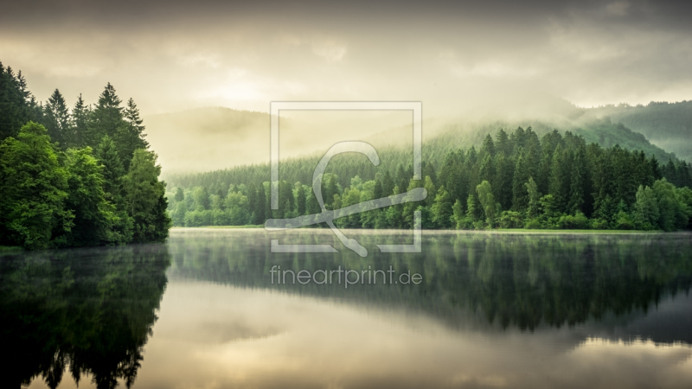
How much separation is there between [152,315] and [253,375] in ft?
29.5

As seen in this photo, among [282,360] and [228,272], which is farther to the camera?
[228,272]

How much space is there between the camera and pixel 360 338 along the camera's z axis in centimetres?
1758

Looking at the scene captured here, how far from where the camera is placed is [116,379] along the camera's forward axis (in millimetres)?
13172

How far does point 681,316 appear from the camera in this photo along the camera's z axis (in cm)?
2027

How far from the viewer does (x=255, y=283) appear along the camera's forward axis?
3098cm

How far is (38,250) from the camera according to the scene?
58.1m

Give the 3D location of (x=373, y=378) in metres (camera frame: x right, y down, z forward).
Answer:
(0.69, 4.67, 13.59)

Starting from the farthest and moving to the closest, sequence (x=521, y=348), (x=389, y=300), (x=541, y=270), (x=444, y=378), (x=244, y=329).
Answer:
1. (x=541, y=270)
2. (x=389, y=300)
3. (x=244, y=329)
4. (x=521, y=348)
5. (x=444, y=378)

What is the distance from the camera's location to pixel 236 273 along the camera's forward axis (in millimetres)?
36375

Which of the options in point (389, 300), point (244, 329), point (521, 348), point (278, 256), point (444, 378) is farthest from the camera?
point (278, 256)

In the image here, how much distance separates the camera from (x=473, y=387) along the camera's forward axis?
1265 cm

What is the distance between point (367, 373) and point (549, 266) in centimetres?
2759

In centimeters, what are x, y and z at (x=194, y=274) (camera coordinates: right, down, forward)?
(-1015, 535, 3581)

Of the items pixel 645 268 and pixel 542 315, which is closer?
pixel 542 315

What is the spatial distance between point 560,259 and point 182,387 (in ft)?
123

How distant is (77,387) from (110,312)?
29.5ft

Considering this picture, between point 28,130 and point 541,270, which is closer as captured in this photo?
point 541,270

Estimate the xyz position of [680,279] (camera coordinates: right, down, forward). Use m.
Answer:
(19.23, 4.90, 30.80)

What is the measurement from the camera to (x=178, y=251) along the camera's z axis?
59125mm

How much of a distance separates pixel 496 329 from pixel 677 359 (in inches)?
207

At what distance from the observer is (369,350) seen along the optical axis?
52.8ft

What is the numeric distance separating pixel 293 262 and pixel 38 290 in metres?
20.6
